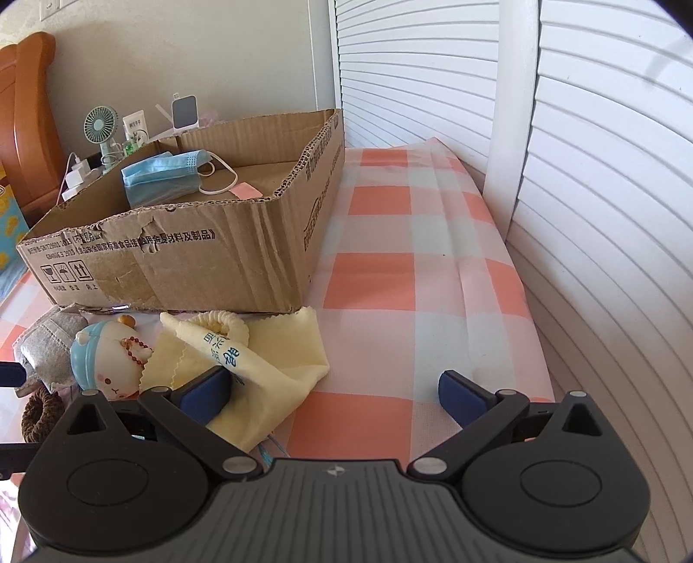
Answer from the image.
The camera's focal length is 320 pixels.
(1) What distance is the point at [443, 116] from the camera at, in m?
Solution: 0.399 meters
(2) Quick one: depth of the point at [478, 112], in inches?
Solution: 12.7 inches
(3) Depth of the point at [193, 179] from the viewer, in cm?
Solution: 30.3 centimeters
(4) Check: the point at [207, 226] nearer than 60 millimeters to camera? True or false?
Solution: false
